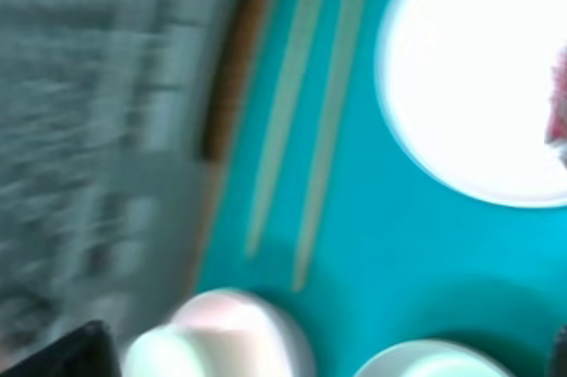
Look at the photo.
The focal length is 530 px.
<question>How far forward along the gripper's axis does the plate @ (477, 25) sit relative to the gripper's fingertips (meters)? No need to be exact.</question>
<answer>Approx. 0.28 m.</answer>
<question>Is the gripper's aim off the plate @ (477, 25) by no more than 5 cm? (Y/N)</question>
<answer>N.</answer>
